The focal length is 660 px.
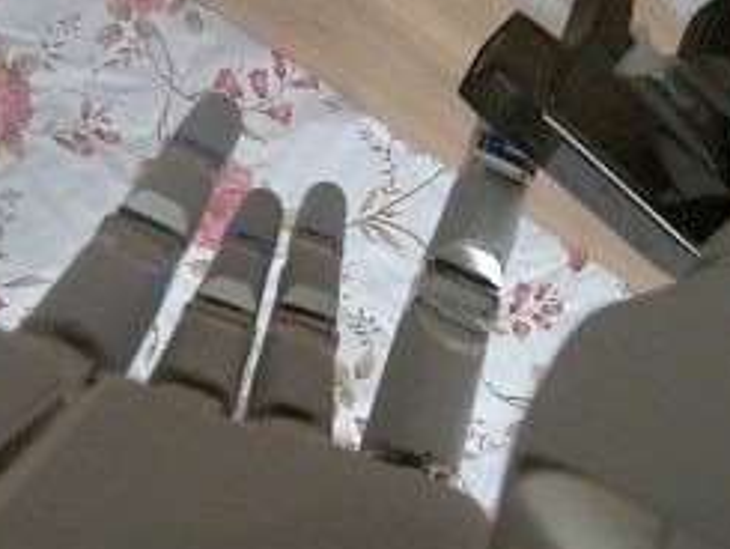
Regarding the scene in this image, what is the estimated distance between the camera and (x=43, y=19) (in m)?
0.576

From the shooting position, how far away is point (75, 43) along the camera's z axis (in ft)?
1.906

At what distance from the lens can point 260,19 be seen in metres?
0.563

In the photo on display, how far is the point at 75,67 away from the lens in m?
0.580

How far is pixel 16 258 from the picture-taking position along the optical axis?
559 millimetres

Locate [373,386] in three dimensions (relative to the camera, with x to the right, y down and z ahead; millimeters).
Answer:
(8, 96, 617)

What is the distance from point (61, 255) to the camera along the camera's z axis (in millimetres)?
566

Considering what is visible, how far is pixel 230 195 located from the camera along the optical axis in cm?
59.6

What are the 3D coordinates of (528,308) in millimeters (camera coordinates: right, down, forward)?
(159, 31, 648)

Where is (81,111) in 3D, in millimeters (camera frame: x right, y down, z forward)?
(-250, -132, 578)

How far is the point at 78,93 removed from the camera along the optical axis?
0.579 meters

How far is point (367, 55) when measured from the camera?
525 millimetres
